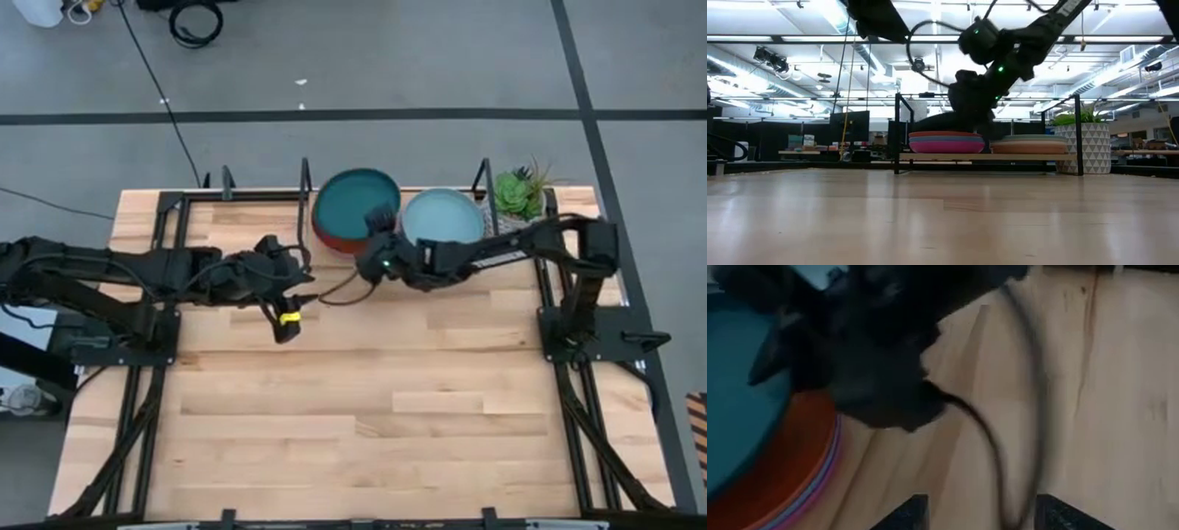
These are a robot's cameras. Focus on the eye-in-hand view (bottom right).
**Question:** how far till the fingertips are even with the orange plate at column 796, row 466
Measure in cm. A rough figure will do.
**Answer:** Around 18 centimetres to go.

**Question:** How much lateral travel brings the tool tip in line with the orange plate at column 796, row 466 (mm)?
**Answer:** Maybe 132 millimetres to the left.

